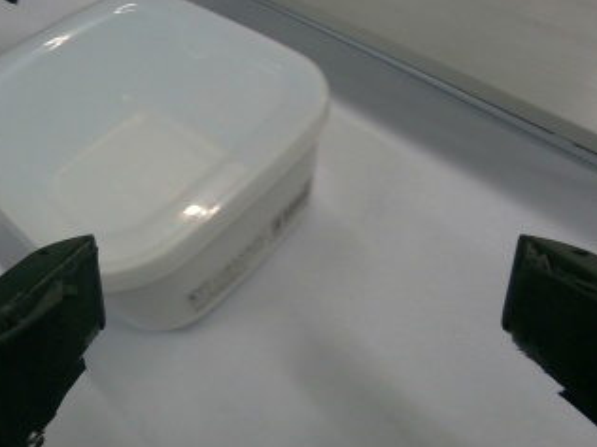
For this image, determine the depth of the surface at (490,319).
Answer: approximately 17.0 centimeters
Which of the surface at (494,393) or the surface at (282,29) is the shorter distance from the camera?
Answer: the surface at (494,393)
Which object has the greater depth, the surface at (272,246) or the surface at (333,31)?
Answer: the surface at (333,31)
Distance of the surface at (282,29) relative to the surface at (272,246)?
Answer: approximately 16.6 centimeters
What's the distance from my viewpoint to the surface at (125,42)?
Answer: approximately 16.3 centimeters
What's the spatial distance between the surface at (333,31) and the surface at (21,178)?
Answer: approximately 20.8 centimeters
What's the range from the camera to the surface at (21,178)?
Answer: approximately 12.4 centimeters
